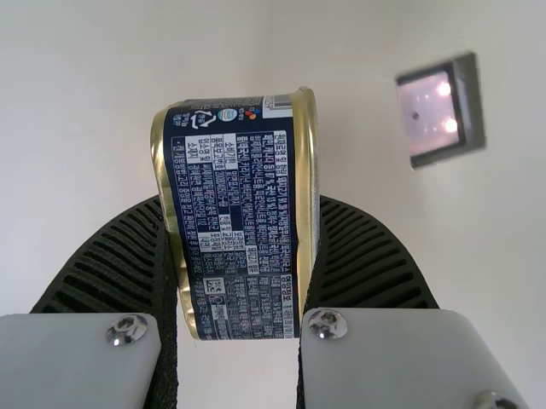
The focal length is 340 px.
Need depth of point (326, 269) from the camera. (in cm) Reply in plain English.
Measured from the camera, point (326, 269) is 8.6 cm away.

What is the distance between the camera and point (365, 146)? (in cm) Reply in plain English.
The estimated depth of point (365, 146) from the camera is 21.2 cm.

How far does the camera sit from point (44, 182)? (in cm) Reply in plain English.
The camera's distance to point (44, 182) comes out to 20.4 cm.

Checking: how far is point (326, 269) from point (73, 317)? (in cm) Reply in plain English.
The estimated distance from point (73, 317) to point (326, 269) is 5.7 cm.

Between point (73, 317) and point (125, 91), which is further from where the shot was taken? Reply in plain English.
From the camera's viewpoint, the farther of point (125, 91) and point (73, 317) is point (125, 91).

